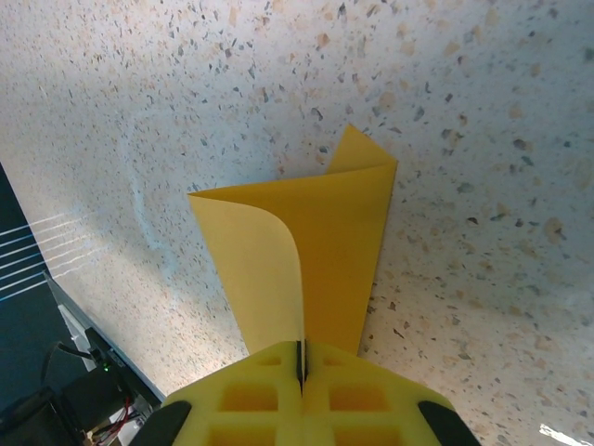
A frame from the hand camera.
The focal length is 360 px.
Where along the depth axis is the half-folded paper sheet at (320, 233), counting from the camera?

4 in

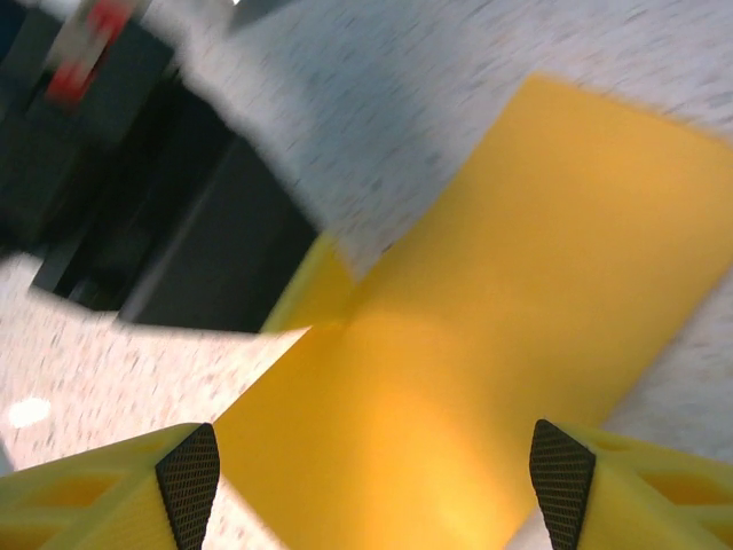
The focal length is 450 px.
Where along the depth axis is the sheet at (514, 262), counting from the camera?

6 in

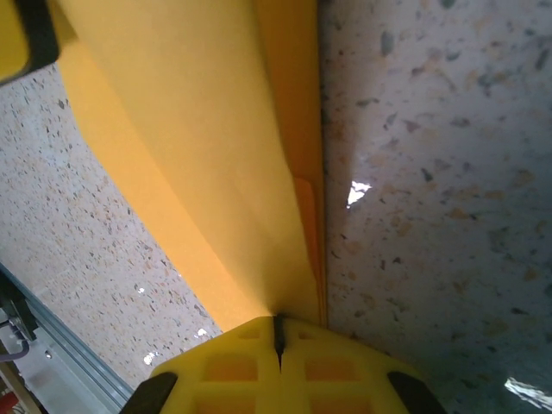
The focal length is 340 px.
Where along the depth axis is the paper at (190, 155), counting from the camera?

3 in

